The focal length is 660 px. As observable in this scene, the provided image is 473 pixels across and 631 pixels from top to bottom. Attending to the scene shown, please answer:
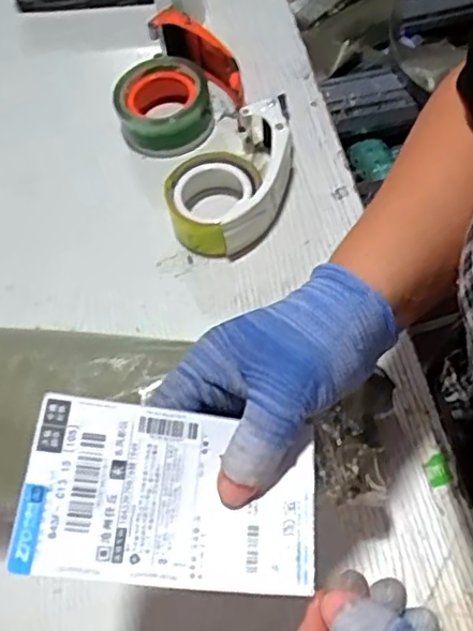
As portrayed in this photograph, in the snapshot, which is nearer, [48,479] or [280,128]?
[48,479]

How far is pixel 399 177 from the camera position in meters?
0.375

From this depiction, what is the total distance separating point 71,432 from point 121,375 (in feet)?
0.506

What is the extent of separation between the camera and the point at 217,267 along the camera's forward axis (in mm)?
598

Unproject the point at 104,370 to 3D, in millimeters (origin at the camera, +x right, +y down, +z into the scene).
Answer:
(-92, 37, 471)

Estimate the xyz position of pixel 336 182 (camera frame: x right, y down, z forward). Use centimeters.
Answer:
(9.7, -12.9, 62.6)

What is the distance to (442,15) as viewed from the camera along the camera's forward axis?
3.853 feet

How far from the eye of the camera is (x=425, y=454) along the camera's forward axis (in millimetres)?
502

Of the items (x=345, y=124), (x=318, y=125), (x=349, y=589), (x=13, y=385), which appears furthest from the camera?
(x=345, y=124)

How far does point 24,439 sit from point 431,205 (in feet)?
0.983

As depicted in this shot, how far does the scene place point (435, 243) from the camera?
0.347 m

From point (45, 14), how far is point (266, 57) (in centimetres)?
28.9

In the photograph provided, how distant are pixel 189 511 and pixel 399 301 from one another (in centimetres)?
14.7

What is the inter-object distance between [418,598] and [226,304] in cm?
27.0

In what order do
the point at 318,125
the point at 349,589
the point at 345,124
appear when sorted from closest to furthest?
the point at 349,589, the point at 318,125, the point at 345,124

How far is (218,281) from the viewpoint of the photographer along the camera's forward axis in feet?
1.944

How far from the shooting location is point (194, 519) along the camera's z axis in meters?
0.311

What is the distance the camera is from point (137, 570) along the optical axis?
0.297 metres

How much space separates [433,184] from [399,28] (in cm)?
94.9

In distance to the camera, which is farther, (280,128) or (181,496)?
(280,128)

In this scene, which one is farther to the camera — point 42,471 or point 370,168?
point 370,168

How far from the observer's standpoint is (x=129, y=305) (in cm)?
59.8

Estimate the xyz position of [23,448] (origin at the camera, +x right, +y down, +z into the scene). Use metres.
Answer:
(-0.140, 0.086, 0.447)
